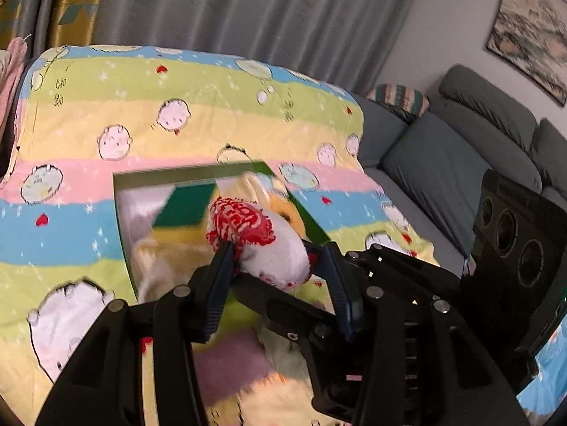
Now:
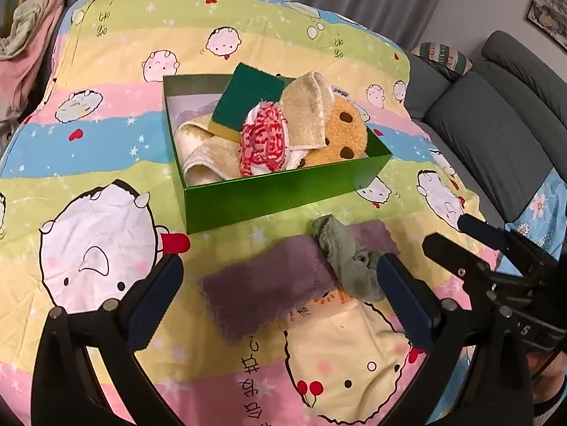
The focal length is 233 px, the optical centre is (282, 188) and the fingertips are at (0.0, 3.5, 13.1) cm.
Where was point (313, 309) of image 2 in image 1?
[257, 388]
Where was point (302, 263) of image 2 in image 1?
[245, 355]
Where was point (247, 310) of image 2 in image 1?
[206, 391]
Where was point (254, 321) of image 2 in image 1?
[212, 399]
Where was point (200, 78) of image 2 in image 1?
[146, 174]
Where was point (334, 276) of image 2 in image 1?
[271, 364]
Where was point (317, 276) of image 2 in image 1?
[257, 365]
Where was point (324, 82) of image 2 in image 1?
[257, 182]
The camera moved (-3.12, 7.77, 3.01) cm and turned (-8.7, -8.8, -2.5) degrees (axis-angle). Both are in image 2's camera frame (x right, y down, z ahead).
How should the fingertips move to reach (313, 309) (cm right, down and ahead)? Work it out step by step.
Same point in image 1: (257, 388)
Lens distortion: too large to triangulate
Estimated depth ≈ 17.4 cm
Right of the camera ≈ 2.6 cm
Down from the camera ≈ 10.1 cm
From the fingertips = (right, down, depth) − fingertips = (2.6, 10.1, 17.4) − (0.0, 3.5, 13.1) = (2.6, 6.6, 4.3) cm
Would closing now pinch that exact spot? no
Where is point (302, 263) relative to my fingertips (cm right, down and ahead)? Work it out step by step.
Same point in image 1: (245, 355)
Lens distortion: too large to triangulate
Estimated depth ≈ 19.4 cm
Right of the camera ≈ 1.7 cm
Down from the camera ≈ 6.4 cm
From the fingertips = (right, down, depth) − fingertips = (1.7, 6.4, 19.4) − (0.0, 3.5, 13.1) = (1.7, 2.9, 6.3) cm
Would closing now pinch that exact spot? no
